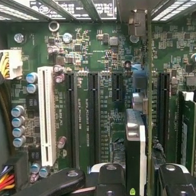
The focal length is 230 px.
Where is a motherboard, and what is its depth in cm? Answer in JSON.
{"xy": [108, 48], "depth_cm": 20.2}
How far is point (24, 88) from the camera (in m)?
0.202
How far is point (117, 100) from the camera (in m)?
0.204
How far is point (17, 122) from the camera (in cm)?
19.9
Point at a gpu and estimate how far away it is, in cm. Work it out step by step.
Location: (135, 151)
Endpoints: (125, 160), (146, 160)
Size in pixels = 146 - 125 = 21 px
Actual size ~ 1.2 cm
Distance = focal length * actual size / size in pixels = 230 * 1.2 / 21 = 13.1 cm
